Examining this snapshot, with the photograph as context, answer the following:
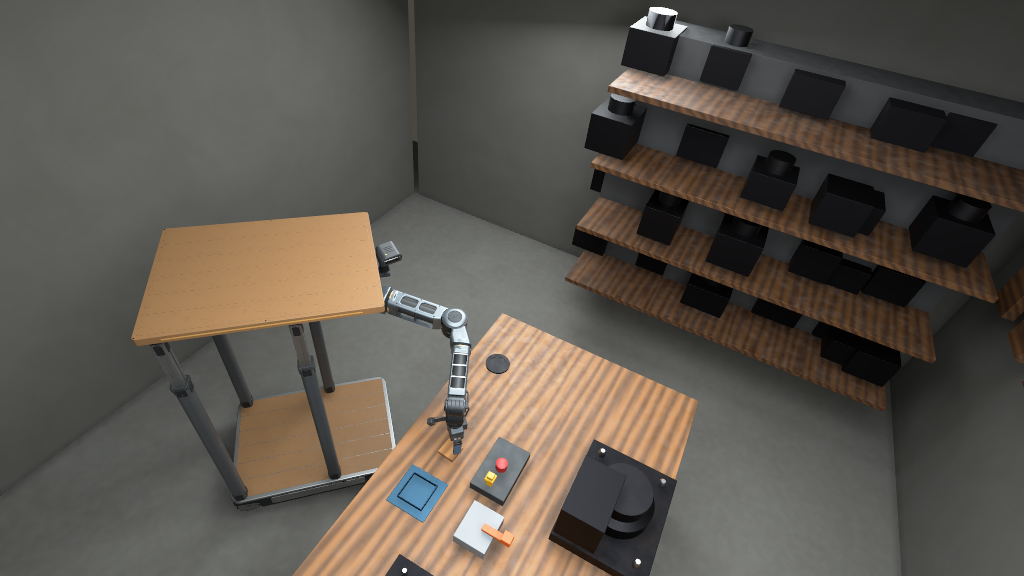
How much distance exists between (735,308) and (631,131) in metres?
1.319

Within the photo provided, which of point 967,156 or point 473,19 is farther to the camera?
point 473,19

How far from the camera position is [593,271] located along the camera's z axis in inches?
129.06

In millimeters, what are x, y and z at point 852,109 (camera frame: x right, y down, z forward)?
(1545, -810, 2323)

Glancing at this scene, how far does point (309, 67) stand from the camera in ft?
9.873

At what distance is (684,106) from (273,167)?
232.6 centimetres

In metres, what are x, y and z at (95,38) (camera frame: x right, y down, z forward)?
(-1.643, -0.984, 2.020)

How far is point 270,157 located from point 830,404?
3.775 m

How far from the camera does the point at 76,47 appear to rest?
1.977m

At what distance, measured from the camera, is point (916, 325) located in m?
2.586

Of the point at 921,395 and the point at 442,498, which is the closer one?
the point at 442,498

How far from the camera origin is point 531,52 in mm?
3342

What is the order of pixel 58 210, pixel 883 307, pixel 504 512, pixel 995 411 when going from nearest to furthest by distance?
1. pixel 504 512
2. pixel 58 210
3. pixel 995 411
4. pixel 883 307

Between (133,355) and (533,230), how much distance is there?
275.8 centimetres

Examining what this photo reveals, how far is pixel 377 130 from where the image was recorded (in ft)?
12.429

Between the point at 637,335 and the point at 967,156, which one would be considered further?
the point at 637,335

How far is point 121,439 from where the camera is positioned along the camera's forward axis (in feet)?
8.621

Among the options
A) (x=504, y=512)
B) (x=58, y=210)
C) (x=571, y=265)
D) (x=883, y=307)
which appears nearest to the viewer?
(x=504, y=512)

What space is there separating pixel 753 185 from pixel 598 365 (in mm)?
1146

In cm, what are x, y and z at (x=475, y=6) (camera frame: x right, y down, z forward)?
(-23.8, -183.7, 334.2)

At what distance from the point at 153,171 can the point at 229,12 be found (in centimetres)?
84.4

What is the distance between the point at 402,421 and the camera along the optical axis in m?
2.868

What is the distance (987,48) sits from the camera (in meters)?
2.331
